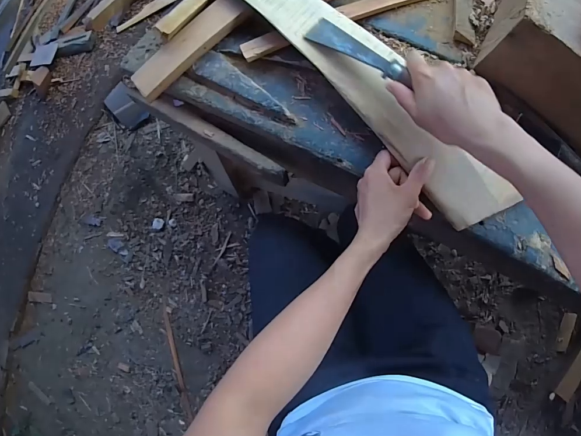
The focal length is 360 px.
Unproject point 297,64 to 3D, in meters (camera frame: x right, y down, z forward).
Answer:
(0.010, -0.208, 0.459)

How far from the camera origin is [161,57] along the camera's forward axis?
47.4cm

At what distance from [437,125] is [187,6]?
0.381m

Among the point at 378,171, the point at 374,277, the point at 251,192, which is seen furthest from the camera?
the point at 251,192

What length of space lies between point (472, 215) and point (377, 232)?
0.129 m

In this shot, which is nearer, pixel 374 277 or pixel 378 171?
pixel 378 171

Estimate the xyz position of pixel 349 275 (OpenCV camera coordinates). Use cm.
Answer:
(6.0, 5.9, 36.0)

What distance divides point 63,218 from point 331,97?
1161mm

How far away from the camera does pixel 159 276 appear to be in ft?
3.753

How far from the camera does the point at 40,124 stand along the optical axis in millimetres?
1219

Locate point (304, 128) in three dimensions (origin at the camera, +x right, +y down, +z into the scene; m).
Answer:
(0.019, -0.117, 0.464)

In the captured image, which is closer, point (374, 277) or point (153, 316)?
point (374, 277)

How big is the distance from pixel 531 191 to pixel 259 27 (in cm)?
42.6

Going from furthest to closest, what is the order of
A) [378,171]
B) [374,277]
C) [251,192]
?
[251,192] > [374,277] > [378,171]

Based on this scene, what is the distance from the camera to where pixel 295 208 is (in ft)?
3.537

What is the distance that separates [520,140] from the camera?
0.837ft

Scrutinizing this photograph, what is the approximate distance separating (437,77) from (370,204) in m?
0.158

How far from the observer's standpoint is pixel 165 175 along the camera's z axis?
116.4cm

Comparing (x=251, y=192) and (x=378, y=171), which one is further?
(x=251, y=192)

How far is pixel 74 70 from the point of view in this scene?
1226 millimetres

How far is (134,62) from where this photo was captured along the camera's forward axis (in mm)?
517

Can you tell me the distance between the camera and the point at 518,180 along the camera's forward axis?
0.260 metres

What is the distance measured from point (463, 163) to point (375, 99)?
0.133 m
